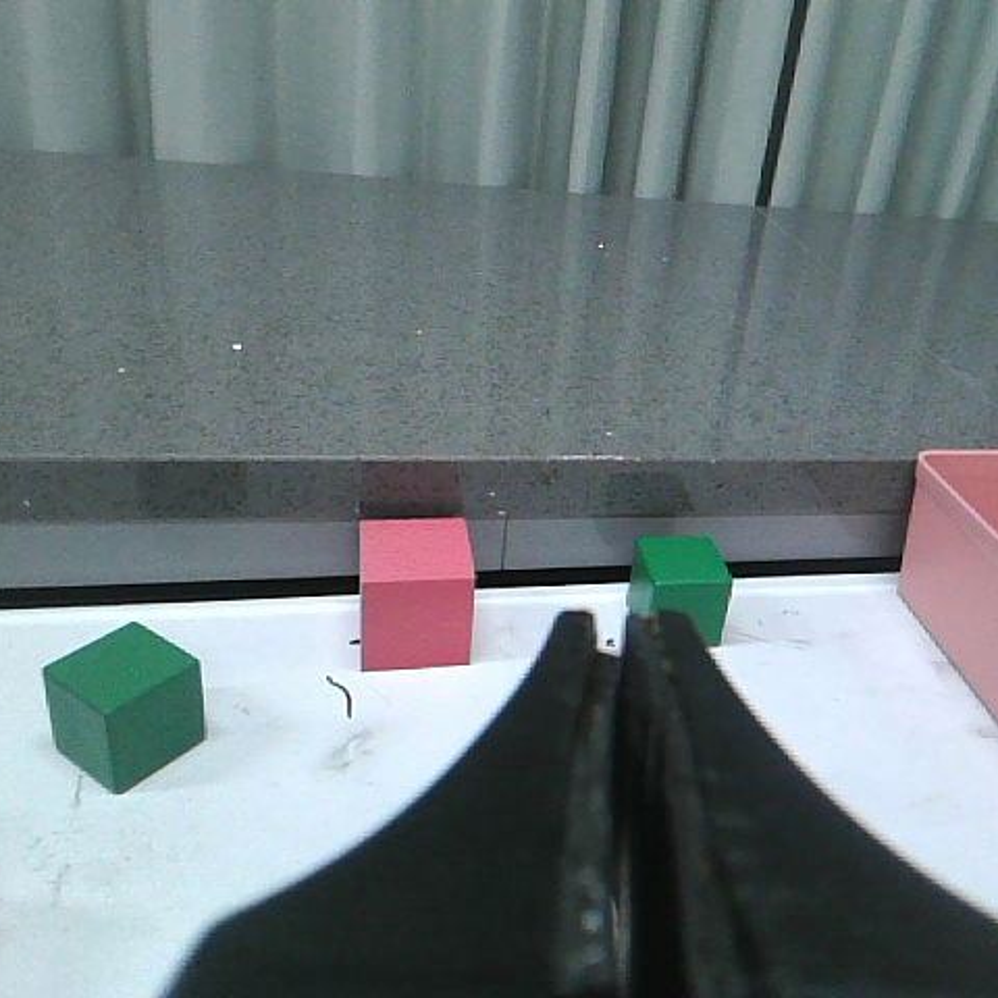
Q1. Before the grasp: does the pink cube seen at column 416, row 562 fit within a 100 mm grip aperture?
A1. yes

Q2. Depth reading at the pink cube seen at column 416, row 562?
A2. It's about 552 mm away.

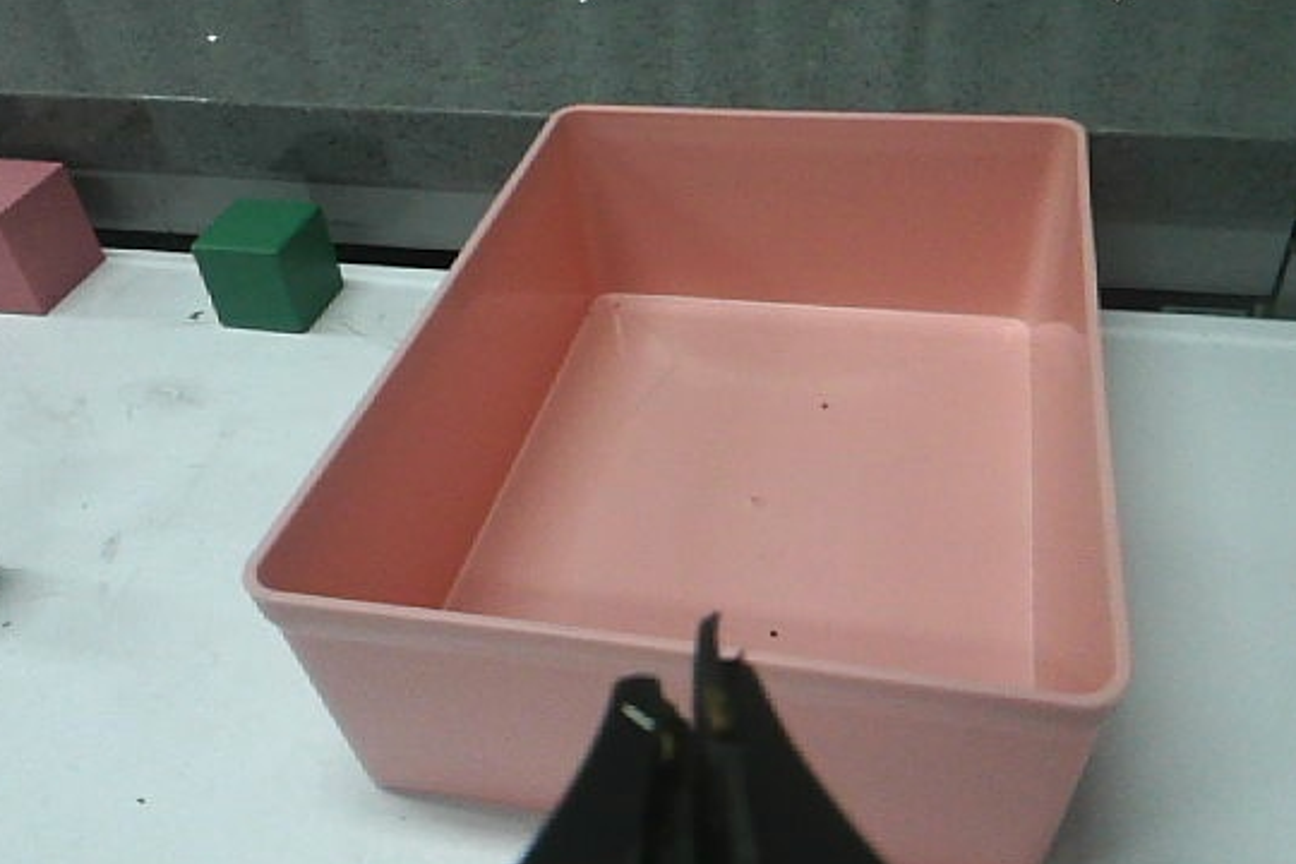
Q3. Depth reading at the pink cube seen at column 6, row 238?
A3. It's about 615 mm away.

